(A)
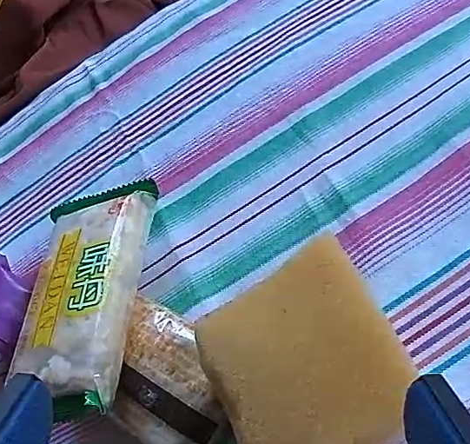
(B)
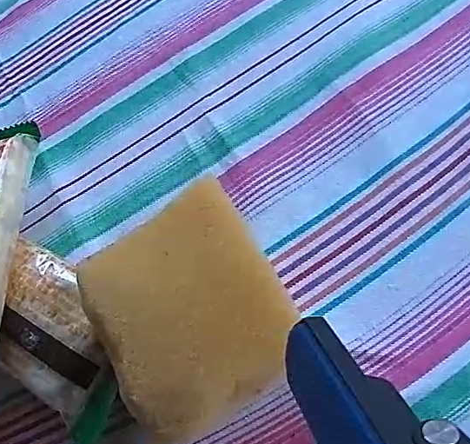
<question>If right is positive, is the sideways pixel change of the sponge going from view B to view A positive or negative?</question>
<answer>positive</answer>
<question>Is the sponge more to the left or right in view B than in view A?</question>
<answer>left</answer>
